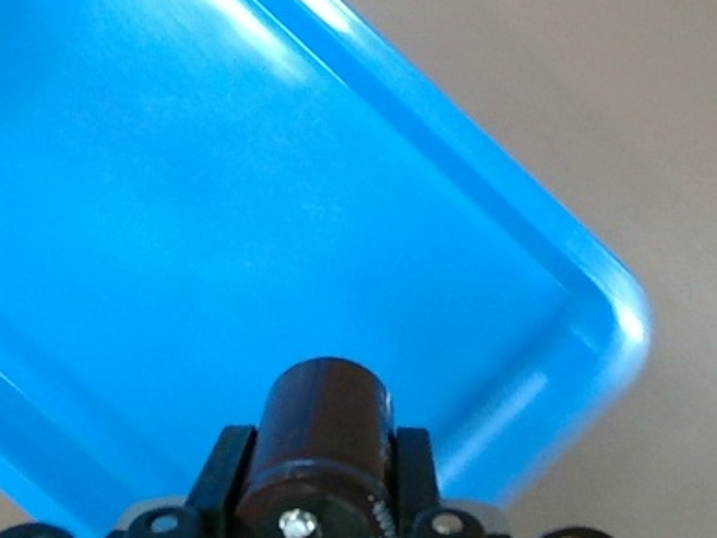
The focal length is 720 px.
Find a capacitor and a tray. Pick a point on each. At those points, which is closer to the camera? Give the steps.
Capacitor: pixel (320, 476), depth ≈ 12.4 cm
Tray: pixel (141, 143), depth ≈ 33.0 cm
Compare the depths: 12.4 < 33.0
Closer to the camera: capacitor
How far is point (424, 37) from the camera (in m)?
0.322
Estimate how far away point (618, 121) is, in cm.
32.4
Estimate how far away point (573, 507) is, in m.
0.347
